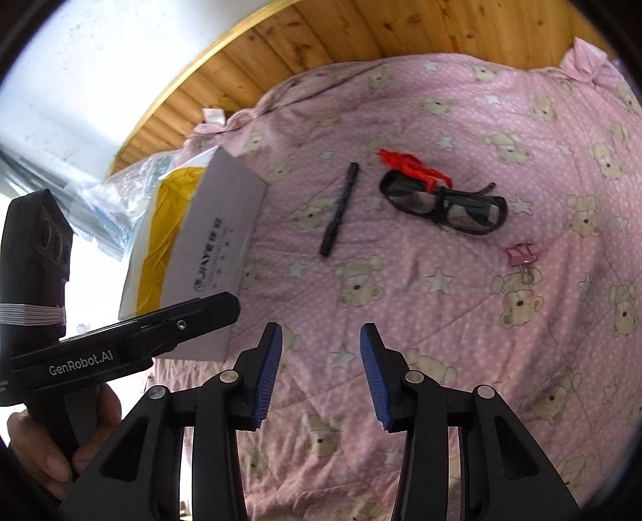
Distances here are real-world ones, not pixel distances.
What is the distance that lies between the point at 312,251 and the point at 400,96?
28.7 cm

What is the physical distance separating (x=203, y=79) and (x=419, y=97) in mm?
475

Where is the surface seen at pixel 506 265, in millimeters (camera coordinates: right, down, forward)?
(186, 0, 192)

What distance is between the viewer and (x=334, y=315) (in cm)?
27.4

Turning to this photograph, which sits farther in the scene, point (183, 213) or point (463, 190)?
point (183, 213)

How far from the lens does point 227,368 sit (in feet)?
1.080

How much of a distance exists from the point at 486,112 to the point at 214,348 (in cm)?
51.8

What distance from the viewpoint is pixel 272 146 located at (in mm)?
436

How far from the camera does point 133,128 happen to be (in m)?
0.599

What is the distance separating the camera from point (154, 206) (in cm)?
42.1

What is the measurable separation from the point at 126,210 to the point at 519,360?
1.240m

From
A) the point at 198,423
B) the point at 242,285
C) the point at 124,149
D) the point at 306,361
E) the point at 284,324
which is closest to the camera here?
the point at 198,423

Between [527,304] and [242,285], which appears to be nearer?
[527,304]

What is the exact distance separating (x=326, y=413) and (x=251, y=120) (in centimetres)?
60.0

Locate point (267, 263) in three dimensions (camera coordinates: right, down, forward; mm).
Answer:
(-72, -2, 351)

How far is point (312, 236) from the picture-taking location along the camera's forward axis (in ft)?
1.063

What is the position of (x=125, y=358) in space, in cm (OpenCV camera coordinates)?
(-7.5, 3.6, 6.9)

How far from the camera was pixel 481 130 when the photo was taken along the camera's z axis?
0.234 meters

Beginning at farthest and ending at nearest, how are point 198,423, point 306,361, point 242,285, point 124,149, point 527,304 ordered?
point 124,149, point 242,285, point 306,361, point 527,304, point 198,423

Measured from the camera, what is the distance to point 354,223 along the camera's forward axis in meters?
0.297

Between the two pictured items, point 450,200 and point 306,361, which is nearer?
point 450,200

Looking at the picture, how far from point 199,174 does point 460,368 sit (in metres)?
0.483

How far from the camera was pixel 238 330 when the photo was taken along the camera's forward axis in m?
0.345
